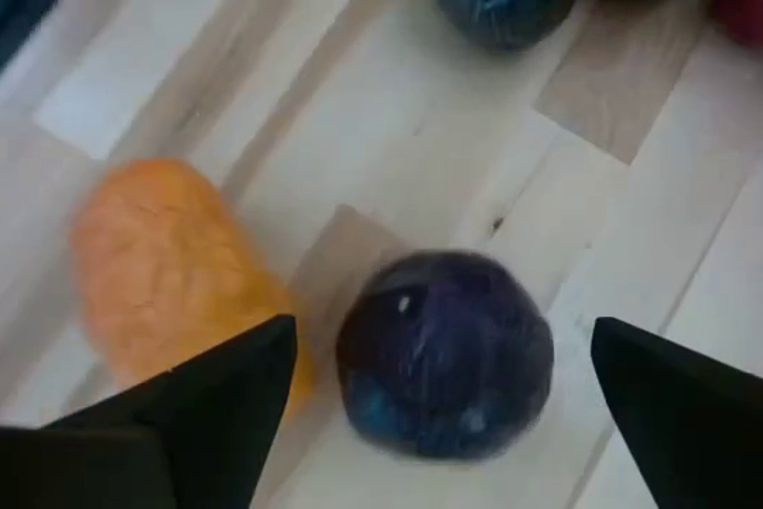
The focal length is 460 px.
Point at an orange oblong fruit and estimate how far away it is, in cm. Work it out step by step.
Position in the image: (178, 289)
Endpoints: (82, 296), (239, 225)
Span in pixels = sqrt((239 - 82)^2 + (296 - 225)^2) = 172 px
Actual span ≈ 4.6 cm
Distance from the camera = focal length * actual span / span in pixels = 460 * 4.6 / 172 = 12.3 cm
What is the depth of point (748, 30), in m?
0.178
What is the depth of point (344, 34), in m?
0.183
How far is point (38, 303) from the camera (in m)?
0.163
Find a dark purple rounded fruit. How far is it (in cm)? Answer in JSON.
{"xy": [444, 355], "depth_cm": 11.6}
